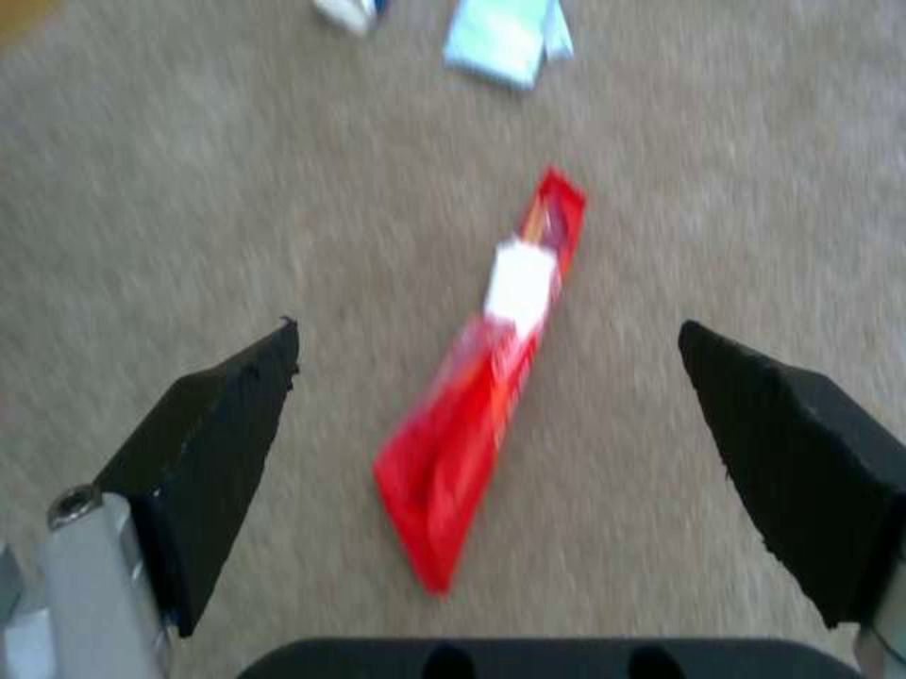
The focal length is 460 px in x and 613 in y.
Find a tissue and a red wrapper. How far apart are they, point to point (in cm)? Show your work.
Tissue: pixel (510, 39), depth ≈ 38.0 cm
Red wrapper: pixel (482, 414), depth ≈ 25.9 cm
Difference across the image ≈ 22.2 cm
Depth difference = 38.0 − 25.9 = 12.1 cm
Straight-line distance = √(difference across the image² + depth difference²) = √(22.2² + 12.1²) = 25.3 cm
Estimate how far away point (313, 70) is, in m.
0.400
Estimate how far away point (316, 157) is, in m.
0.371
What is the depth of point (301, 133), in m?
0.379
